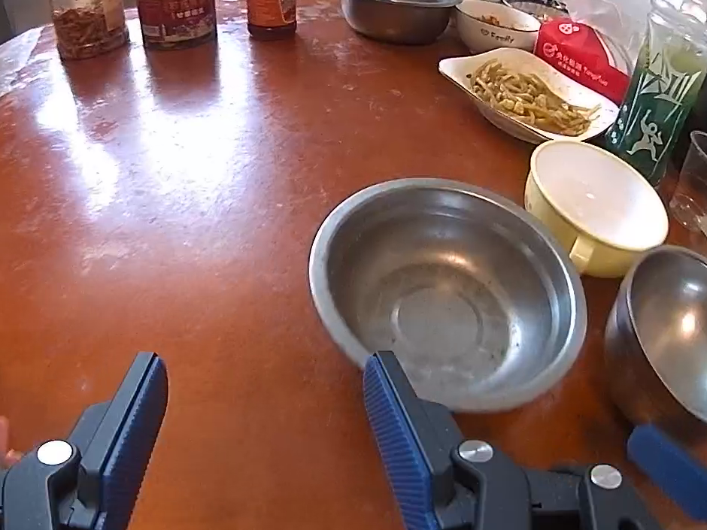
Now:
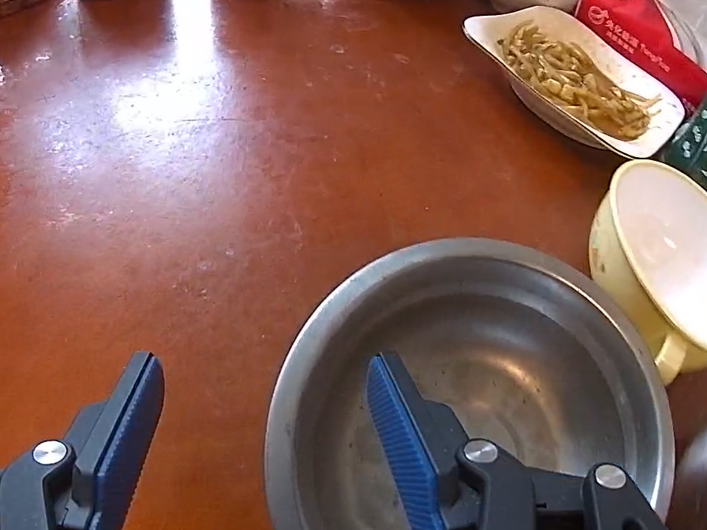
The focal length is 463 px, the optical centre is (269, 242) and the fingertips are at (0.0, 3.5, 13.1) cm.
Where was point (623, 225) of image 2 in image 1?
[544, 182]
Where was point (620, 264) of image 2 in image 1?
[540, 202]
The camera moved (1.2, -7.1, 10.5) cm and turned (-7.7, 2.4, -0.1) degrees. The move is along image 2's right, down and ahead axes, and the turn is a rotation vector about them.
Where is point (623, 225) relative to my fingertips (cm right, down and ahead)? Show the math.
Match in image 1: (544, 182)
Lens distortion: too large to triangulate
Depth ≈ 17.3 cm
Right of the camera ≈ 16.9 cm
Down from the camera ≈ -0.8 cm
From the fingertips = (right, down, depth) − fingertips = (16.9, -0.8, 17.3) − (0.0, 3.5, 13.1) = (16.9, -4.3, 4.2) cm
Between the fingers? no
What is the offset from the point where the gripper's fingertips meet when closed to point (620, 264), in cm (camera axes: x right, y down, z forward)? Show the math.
Match in image 1: (540, 202)
Lens distortion: too large to triangulate
Depth ≈ 15.5 cm
Right of the camera ≈ 14.9 cm
Down from the camera ≈ 0.9 cm
From the fingertips = (right, down, depth) − fingertips = (14.9, 0.9, 15.5) − (0.0, 3.5, 13.1) = (14.9, -2.6, 2.4) cm
Between the fingers? no
